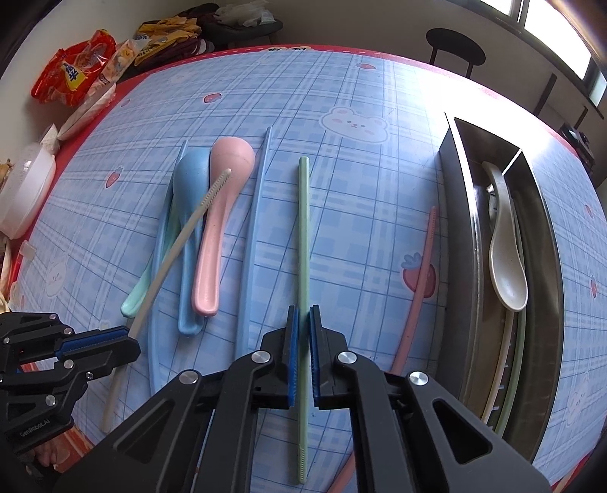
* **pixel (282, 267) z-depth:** 0.143 m
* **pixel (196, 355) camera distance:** 0.124 m
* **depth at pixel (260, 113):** 0.210 m
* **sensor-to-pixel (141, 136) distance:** 0.223 m
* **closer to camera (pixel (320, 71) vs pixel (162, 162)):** Pixel (162, 162)
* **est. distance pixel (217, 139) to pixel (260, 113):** 0.054 m
